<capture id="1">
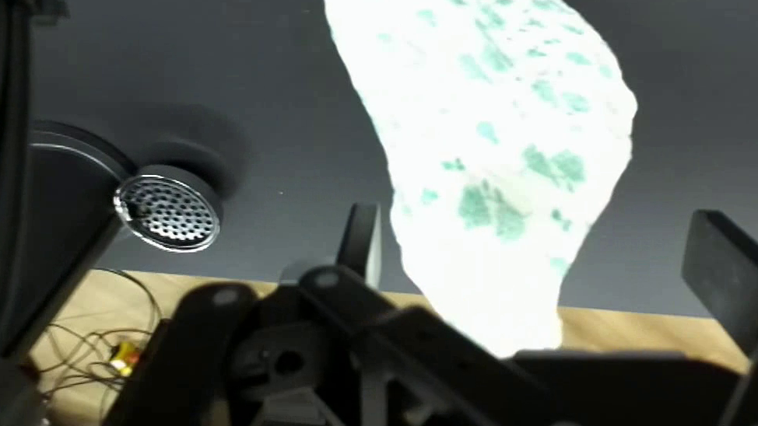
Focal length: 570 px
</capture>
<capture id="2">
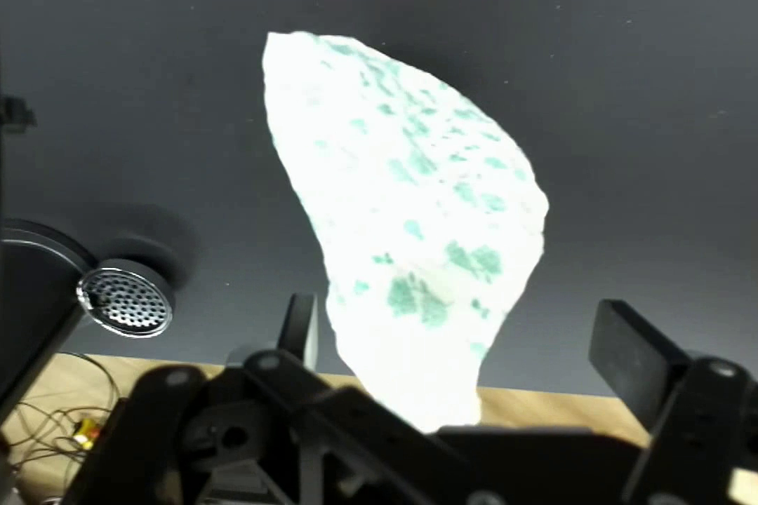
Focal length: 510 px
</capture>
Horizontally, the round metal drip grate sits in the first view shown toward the left.
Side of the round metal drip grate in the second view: left.
